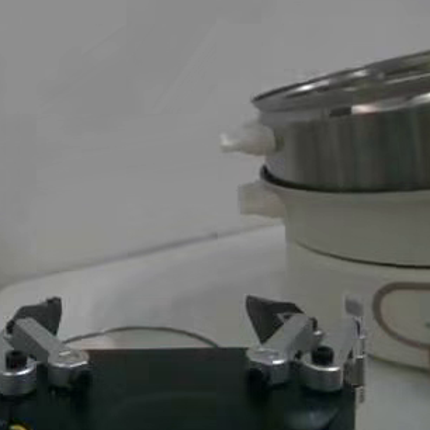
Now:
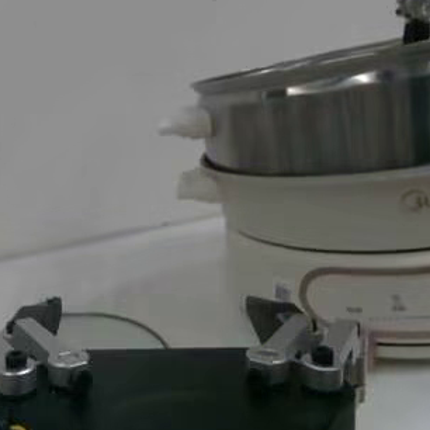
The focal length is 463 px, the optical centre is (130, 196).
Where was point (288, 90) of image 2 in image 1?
[354, 108]
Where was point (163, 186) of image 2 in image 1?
[212, 196]
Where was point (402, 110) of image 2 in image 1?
out of view
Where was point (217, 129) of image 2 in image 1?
[280, 146]
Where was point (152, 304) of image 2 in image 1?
[212, 317]
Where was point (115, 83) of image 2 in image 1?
[162, 97]
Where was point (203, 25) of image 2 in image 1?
[248, 37]
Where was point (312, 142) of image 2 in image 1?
[383, 159]
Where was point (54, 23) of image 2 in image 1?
[101, 41]
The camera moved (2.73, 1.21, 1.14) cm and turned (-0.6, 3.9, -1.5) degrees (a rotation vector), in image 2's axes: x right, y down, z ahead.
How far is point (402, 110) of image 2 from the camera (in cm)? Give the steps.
In image 1: out of view, so can't triangulate
Depth by eye: about 27.5 cm
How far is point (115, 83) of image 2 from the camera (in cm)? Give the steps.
In image 1: (162, 97)
Lens distortion: small
With the camera's turn undone = (162, 97) rotated by (0.6, -3.9, 1.5) degrees = (133, 93)
Parallax in x = 133 - 115 = 18 px
Pixels from centre = 133 - 130 = 3 px
Depth = (focal length * move right - pixels from centre * move ahead) / parallax = (463 * 2.73 - 3 * 1.14) / 18 = (1263.99 - 3.42) / 18 = 1260.57 / 18 = 70.0 cm
